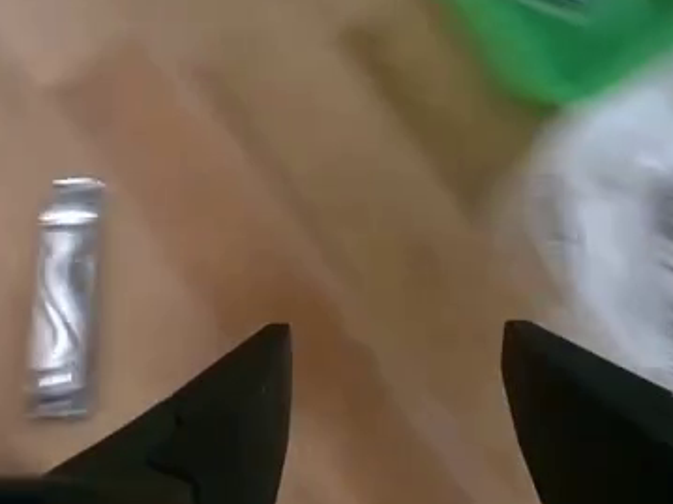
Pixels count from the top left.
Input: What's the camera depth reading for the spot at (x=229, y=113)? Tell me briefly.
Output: 0.21 meters, roughly.
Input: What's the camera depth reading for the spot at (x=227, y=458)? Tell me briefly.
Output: 0.07 meters, roughly.
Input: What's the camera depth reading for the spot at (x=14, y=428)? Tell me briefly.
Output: 0.20 meters, roughly.
